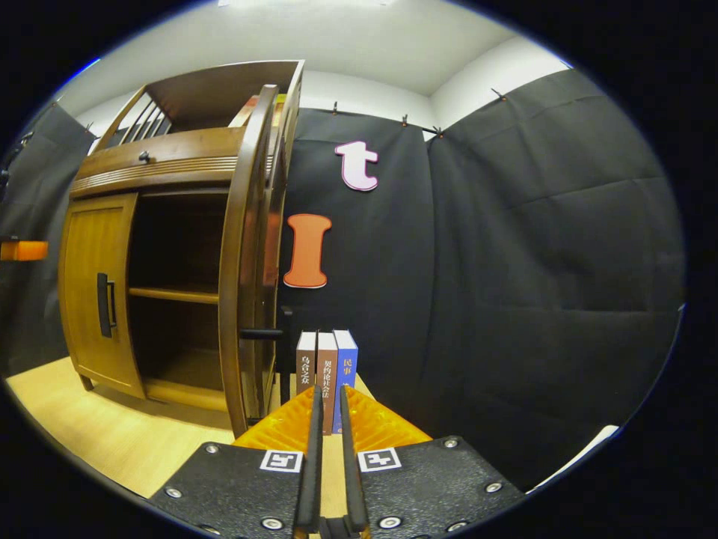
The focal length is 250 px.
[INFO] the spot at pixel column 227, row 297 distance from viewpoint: 4.6 inches
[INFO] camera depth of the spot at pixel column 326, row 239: 37.2 inches
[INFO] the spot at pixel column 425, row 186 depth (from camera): 42.1 inches
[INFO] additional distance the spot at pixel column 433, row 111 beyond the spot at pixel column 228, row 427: 50.0 inches
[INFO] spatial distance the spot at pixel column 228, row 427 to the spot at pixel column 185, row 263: 23.9 inches
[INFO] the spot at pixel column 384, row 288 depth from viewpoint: 39.1 inches
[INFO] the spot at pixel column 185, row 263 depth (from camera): 25.7 inches
